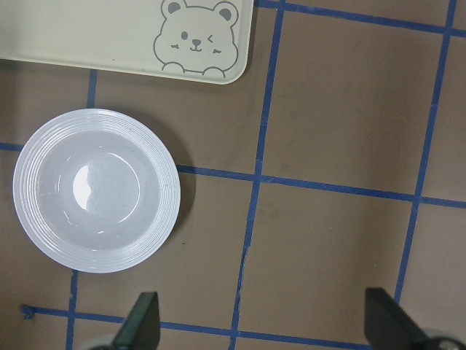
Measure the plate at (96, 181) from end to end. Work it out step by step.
Actual size ≈ 22.0 cm
Edge pixels: (13, 190), (179, 190)
Apparent size = 179 - 13 = 166 px
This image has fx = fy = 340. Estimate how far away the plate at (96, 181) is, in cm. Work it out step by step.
Depth = focal length * actual size / apparent size = 340 * 22.0 / 166 = 45.1 cm
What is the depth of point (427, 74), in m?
0.476
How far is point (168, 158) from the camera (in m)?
0.450
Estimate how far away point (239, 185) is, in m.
0.488
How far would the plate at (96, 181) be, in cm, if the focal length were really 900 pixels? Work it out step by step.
Depth = focal length * actual size / apparent size = 900 * 22.0 / 166 = 119.3 cm
